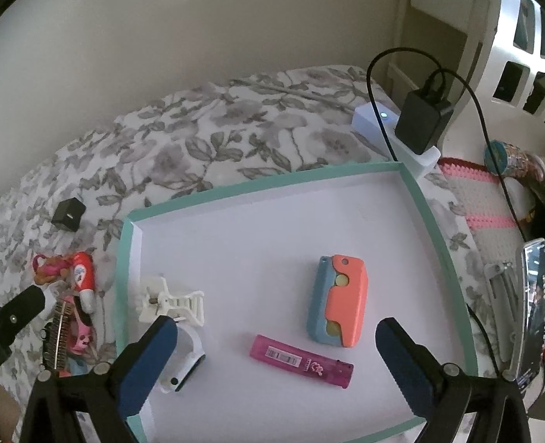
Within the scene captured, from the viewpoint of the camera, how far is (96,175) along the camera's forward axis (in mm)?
289

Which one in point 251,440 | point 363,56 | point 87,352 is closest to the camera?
point 251,440

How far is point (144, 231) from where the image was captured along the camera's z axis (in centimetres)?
23.7

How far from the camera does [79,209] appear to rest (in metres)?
0.262

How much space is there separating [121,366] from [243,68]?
49.6 centimetres

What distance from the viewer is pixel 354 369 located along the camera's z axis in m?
0.155

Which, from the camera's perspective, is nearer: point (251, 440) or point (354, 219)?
point (251, 440)

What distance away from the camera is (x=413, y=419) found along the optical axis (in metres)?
0.122

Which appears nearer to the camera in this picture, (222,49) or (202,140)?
(202,140)

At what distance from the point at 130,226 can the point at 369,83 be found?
0.277 metres

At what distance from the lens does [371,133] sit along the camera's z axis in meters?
0.265

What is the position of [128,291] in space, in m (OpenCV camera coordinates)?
(-0.138, 0.063, 0.191)

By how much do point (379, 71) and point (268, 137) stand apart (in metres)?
0.371

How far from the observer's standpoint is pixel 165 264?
0.708 ft

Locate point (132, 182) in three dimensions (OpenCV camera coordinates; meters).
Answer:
(-0.186, -0.057, 0.277)

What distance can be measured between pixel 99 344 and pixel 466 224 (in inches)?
17.12

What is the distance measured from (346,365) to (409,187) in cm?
17.9

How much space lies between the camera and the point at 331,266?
180mm

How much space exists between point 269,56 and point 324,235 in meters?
0.387

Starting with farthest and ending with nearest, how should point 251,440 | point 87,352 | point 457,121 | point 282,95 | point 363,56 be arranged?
point 363,56 > point 282,95 > point 457,121 > point 87,352 > point 251,440

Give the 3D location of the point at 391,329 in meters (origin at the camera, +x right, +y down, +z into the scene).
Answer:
(0.050, 0.044, 0.084)

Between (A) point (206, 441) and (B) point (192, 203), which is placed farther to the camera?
(B) point (192, 203)

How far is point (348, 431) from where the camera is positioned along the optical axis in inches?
5.04
